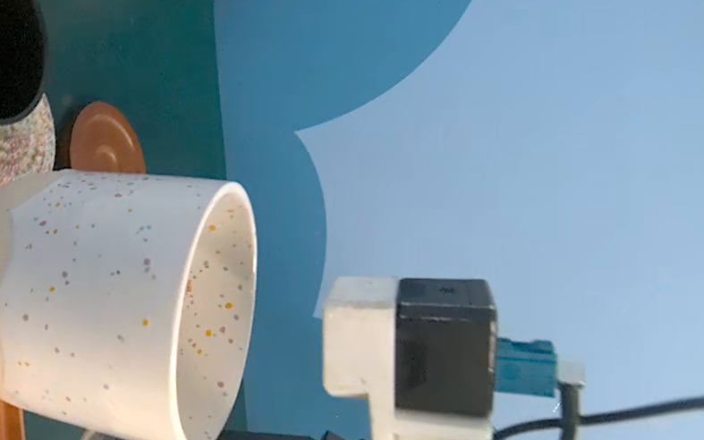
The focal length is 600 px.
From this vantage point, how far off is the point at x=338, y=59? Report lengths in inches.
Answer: Approximately 29 inches
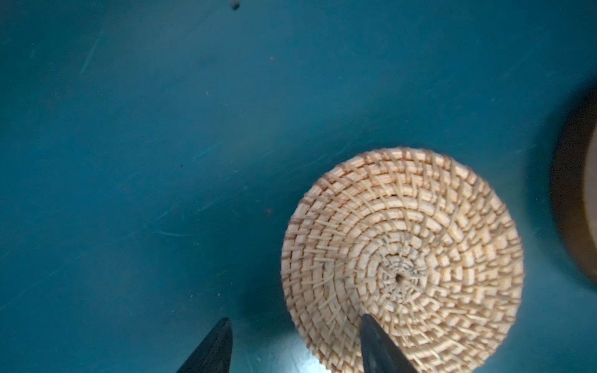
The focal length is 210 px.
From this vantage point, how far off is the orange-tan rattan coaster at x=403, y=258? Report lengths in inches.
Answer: Approximately 4 inches
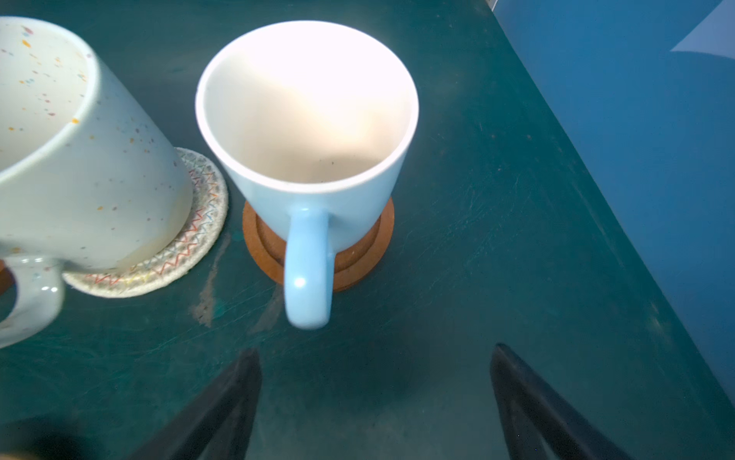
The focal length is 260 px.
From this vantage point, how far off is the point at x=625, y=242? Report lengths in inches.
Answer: Approximately 9 inches
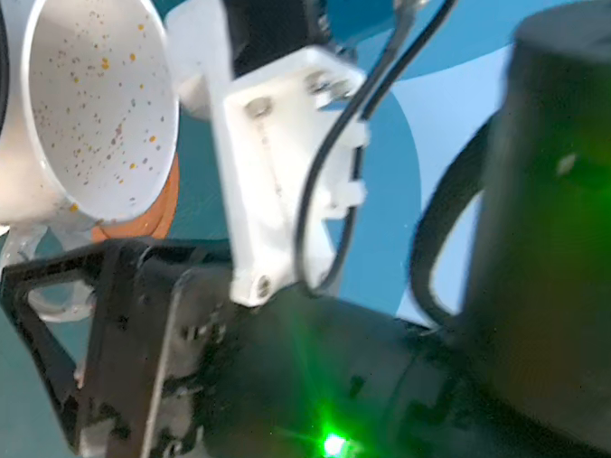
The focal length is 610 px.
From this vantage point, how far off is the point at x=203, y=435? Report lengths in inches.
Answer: Approximately 7 inches
